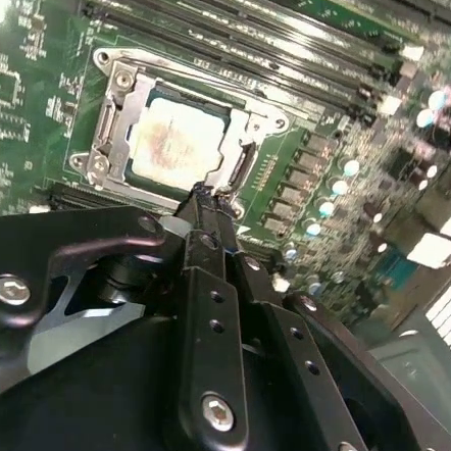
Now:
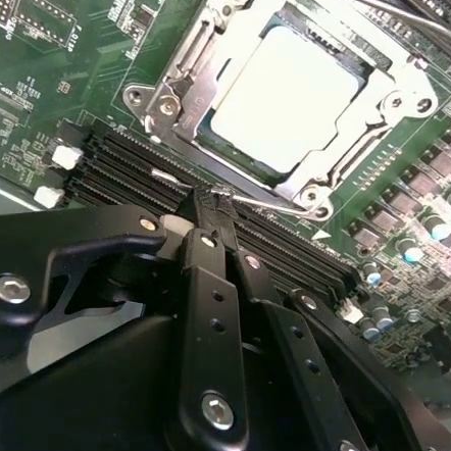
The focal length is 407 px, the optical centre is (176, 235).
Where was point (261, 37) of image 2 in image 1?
[147, 106]
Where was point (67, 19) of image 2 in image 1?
[20, 122]
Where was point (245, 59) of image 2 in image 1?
[141, 123]
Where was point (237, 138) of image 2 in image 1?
[154, 175]
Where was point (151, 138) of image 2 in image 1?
[95, 187]
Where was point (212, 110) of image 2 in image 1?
[131, 160]
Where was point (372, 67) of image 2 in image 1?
[230, 108]
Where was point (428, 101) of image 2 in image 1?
[281, 120]
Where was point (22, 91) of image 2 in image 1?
[1, 173]
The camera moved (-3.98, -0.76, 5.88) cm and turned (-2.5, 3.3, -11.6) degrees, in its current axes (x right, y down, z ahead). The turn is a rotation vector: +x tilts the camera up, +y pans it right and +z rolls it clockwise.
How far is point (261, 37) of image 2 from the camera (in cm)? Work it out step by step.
In image 1: (147, 106)
Lens distortion: small
With the camera's turn undone = (147, 106) rotated by (2.5, -3.3, 11.6) degrees = (152, 80)
Shift in x = 152 − 261 = -109 px
Pixels from centre = 152 − 176 = -24 px
Depth = (focal length × move right − pixels from centre × move ahead) / shift = (407 × (-3.98) − (-24) × 5.88) / (-109) = (-1619.86 − (-141.12)) / (-109) = -1478.74 / (-109) = 13.6 cm
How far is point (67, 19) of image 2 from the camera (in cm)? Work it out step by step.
In image 1: (20, 122)
Lens distortion: small
With the camera's turn undone = (20, 122) rotated by (2.5, -3.3, 11.6) degrees = (19, 67)
Shift in x = 19 − 67 = -48 px
Pixels from centre = 19 − 176 = -157 px
Depth = (focal length × move right − pixels from centre × move ahead) / shift = (407 × (-3.98) − (-157) × 5.88) / (-48) = (-1619.86 − (-923.16)) / (-48) = -696.7 / (-48) = 14.5 cm
